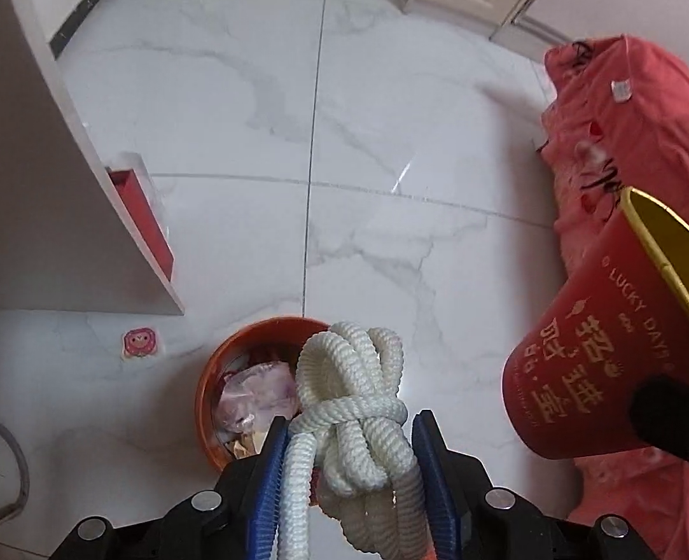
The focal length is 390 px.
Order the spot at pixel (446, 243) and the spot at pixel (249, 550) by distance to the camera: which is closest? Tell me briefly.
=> That's the spot at pixel (249, 550).
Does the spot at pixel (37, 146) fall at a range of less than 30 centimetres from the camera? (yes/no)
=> Yes
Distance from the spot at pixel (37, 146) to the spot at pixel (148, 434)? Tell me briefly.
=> They're about 54.9 centimetres apart.
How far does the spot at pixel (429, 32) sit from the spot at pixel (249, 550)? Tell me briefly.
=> approx 141.4 centimetres
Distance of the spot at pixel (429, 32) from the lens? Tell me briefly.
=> Looks like 110.9 centimetres.
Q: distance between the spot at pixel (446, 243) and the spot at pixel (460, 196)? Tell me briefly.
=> Close to 14.2 centimetres.
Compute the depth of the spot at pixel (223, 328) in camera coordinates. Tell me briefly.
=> It's roughly 67.2 centimetres from the lens.
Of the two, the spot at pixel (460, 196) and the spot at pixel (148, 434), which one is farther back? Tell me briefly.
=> Probably the spot at pixel (460, 196).
